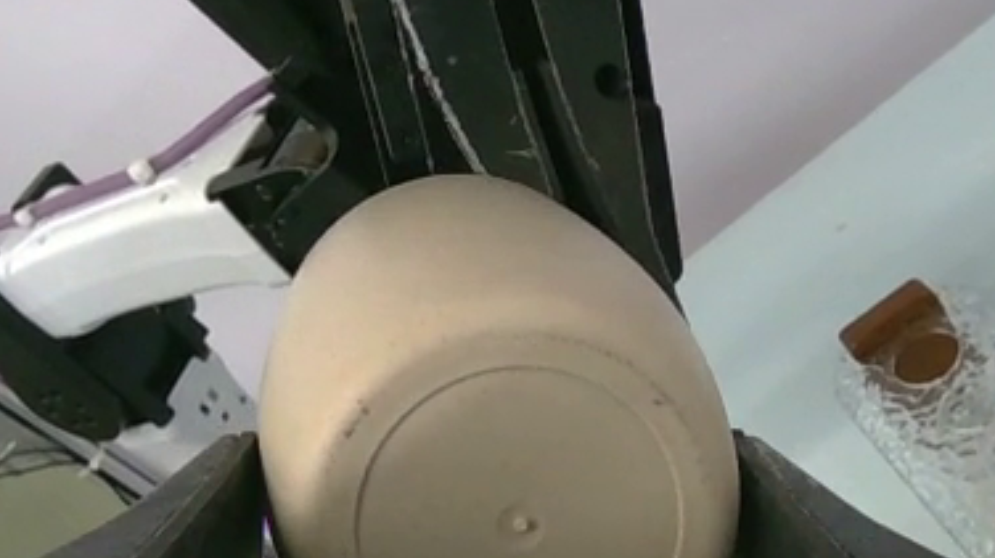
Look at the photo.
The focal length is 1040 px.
> please estimate depth for the beige cup near (498, 448)
Tell me briefly.
The z-distance from the camera to the beige cup near (498, 448) is 11.5 centimetres.
